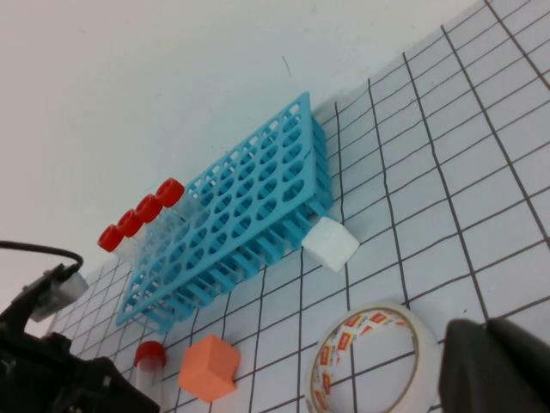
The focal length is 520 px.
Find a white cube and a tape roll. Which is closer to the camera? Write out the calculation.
White cube: at (329, 241), depth ≈ 40.1 cm
Tape roll: at (373, 316), depth ≈ 33.9 cm
Comparison: 33.9 < 40.1
Closer to the camera: tape roll
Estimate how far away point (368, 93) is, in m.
0.552
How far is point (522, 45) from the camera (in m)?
0.428
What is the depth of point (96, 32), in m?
0.583
